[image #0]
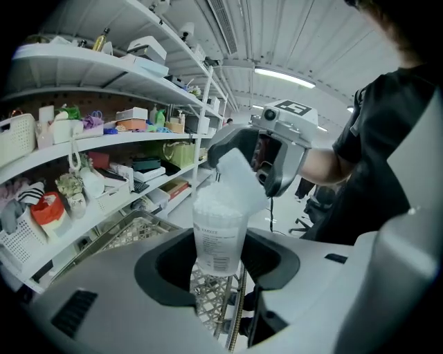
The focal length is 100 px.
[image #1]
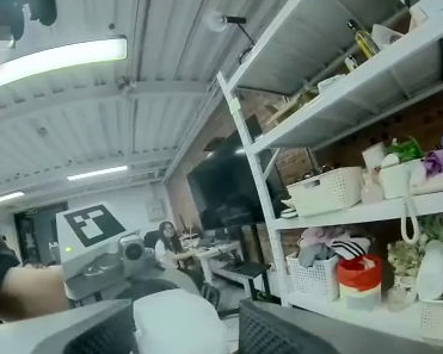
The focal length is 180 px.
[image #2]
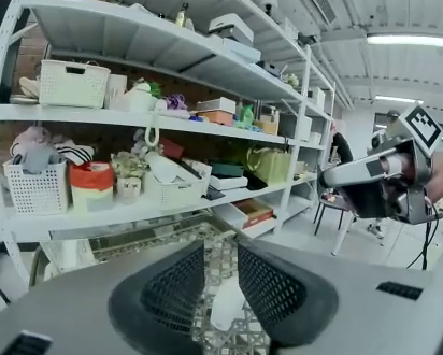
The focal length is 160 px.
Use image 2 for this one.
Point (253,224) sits 1480 millimetres from the camera.
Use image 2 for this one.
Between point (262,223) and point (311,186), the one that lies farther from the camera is point (311,186).
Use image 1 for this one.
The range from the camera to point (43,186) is 2741 millimetres.
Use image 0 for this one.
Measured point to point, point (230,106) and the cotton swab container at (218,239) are 5377 millimetres apart.
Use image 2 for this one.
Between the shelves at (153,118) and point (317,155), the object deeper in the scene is point (317,155).
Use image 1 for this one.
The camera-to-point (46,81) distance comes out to 1250 millimetres.
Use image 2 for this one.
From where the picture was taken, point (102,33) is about 482 millimetres away.
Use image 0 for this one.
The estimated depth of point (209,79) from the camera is 1048 millimetres.
